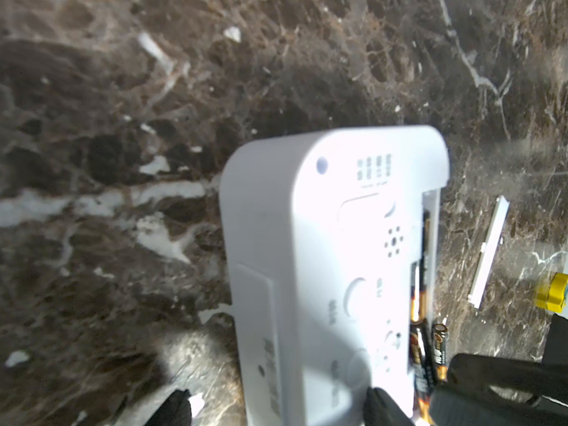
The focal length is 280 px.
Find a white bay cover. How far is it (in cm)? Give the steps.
Position in the image: (490, 254)
Endpoints: (472, 305), (505, 197)
Size in pixels = √((505 - 472)² + (305 - 197)²) = 113 px
Physical size ≈ 9.9 cm
Distance from the camera = focal length · physical size / size in pixels = 280 · 9.9 / 113 = 24.5 cm
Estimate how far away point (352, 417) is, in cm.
9.2
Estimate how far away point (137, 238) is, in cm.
9.0
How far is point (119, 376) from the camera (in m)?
0.094
